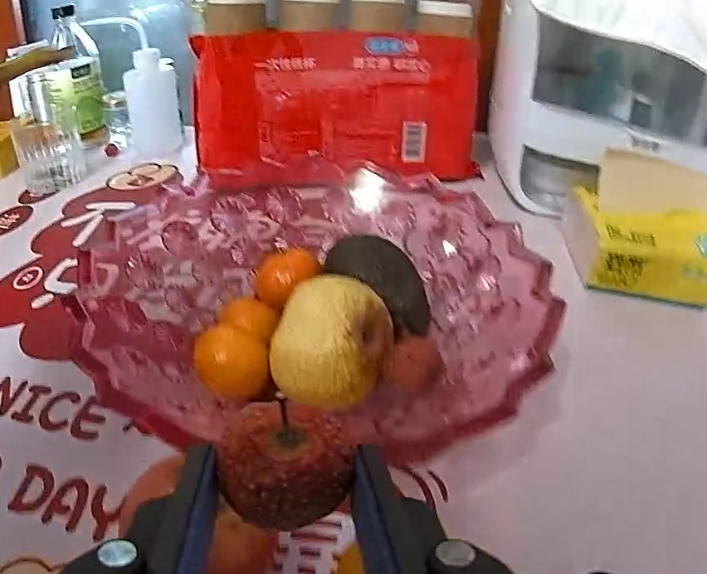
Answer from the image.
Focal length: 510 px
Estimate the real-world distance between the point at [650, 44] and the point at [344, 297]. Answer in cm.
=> About 34.1 cm.
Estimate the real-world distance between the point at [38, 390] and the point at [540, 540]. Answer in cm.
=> About 30.7 cm.
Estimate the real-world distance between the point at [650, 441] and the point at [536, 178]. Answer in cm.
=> About 27.7 cm.
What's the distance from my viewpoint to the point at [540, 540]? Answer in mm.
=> Approximately 222 mm.
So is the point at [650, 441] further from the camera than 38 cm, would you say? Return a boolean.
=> false
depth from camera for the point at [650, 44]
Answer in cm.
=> 33.5 cm.
